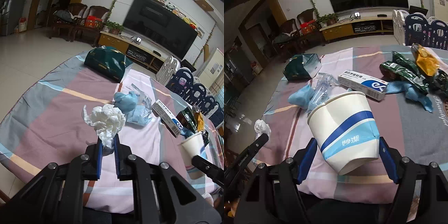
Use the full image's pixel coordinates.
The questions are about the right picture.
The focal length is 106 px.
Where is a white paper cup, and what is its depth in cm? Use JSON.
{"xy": [342, 120], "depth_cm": 11.4}
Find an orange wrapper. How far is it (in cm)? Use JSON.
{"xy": [425, 63], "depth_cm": 21.8}
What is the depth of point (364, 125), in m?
0.11
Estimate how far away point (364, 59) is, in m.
0.36
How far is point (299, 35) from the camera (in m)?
1.77
